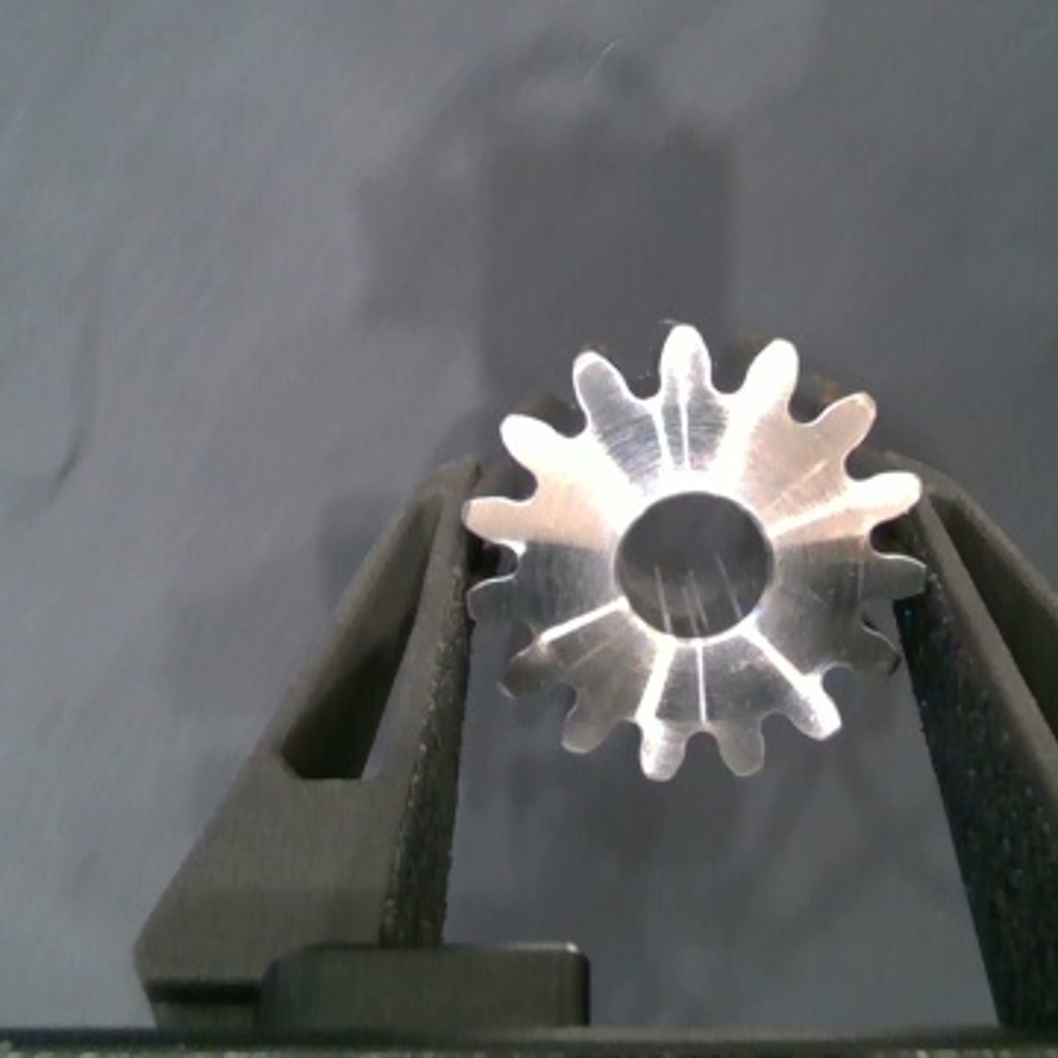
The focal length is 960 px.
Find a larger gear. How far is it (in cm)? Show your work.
Location: (794, 506)
Edges: (680, 324), (708, 734)
Span in pixels = √((708 − 680)² + (734 − 324)²) = 411 px
True span ≈ 4.4 cm
Depth = focal length × true span ÷ span in pixels = 960 × 4.4 ÷ 411 = 10.3 cm
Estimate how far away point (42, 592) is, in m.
0.18
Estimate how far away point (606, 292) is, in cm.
16.2
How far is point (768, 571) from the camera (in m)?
0.10
